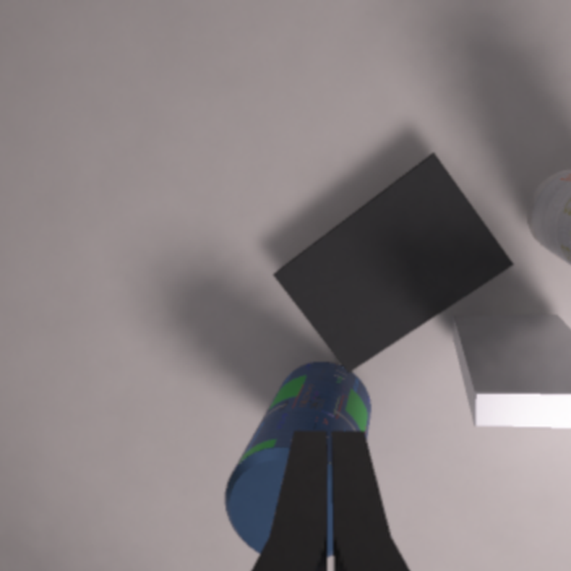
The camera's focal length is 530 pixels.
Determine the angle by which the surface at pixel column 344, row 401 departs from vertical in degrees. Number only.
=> 0
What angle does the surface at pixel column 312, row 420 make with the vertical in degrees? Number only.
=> 0
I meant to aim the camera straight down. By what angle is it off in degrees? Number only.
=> 19
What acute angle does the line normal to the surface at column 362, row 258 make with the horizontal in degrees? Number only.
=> 90
